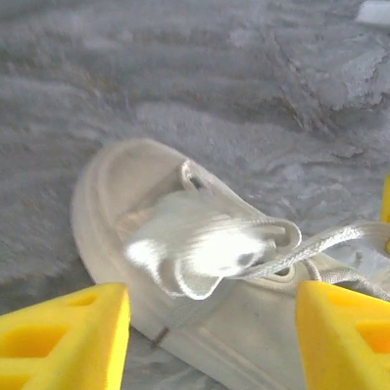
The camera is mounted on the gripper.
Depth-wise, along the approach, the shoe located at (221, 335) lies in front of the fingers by 0.07 m.
